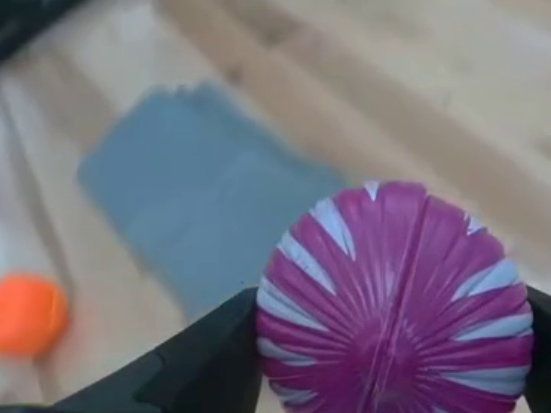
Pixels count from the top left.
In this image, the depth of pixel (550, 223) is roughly 233 millimetres.
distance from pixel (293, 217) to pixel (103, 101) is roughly 280 millimetres
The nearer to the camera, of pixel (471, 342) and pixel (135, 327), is pixel (471, 342).
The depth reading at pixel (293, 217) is 265 millimetres.
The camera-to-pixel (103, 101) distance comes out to 467 millimetres.
